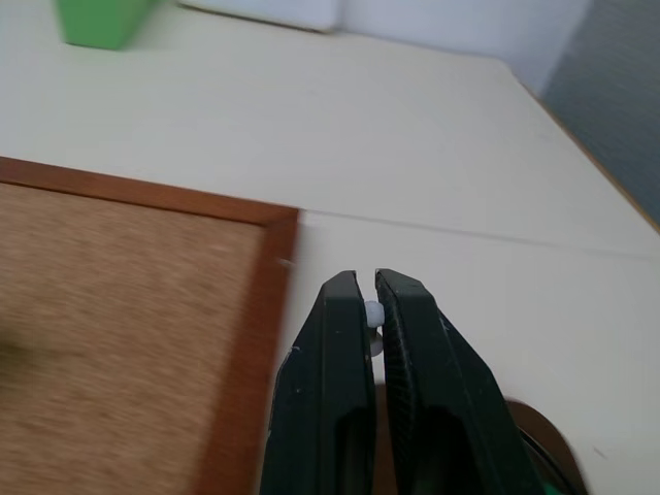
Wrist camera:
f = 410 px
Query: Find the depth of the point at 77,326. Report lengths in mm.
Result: 146 mm
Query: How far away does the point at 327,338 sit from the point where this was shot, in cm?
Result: 7 cm
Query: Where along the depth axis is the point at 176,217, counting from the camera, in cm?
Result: 20 cm
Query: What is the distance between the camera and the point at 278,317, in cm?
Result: 16 cm
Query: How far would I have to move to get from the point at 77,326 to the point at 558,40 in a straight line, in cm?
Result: 67 cm
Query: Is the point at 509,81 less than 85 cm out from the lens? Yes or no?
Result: yes
